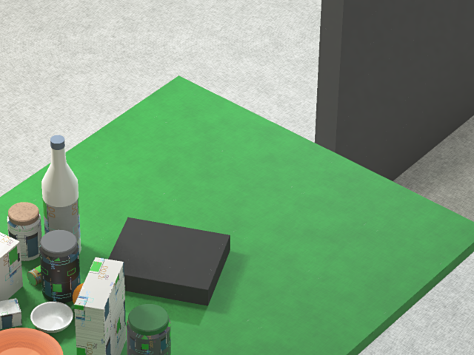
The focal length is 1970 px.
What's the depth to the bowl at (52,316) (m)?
4.09
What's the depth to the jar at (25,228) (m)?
4.17
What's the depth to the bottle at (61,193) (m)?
4.12
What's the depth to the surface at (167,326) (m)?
3.91
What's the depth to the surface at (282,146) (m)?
4.56
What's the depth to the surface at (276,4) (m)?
6.23
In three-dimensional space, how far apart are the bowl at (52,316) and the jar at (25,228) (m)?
0.21
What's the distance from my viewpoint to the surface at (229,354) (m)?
4.01
